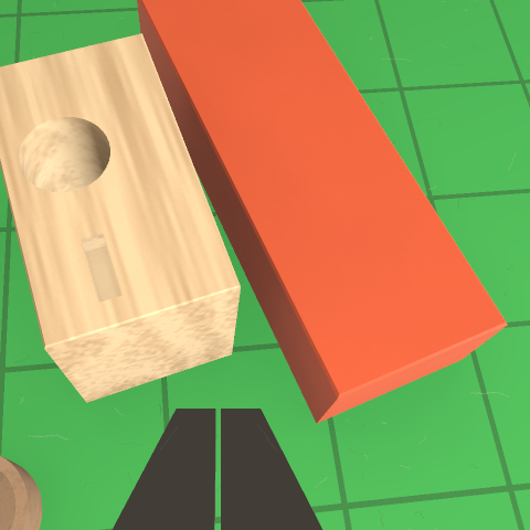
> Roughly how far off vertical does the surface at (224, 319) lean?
0 degrees.
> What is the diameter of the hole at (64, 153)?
1.0 in.
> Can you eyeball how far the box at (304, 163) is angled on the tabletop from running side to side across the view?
65 degrees.
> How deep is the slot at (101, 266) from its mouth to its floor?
0.3 in.
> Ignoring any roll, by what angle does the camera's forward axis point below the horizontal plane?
65 degrees.
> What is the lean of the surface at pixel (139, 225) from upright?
90 degrees.
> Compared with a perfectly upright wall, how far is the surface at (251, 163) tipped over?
90 degrees.
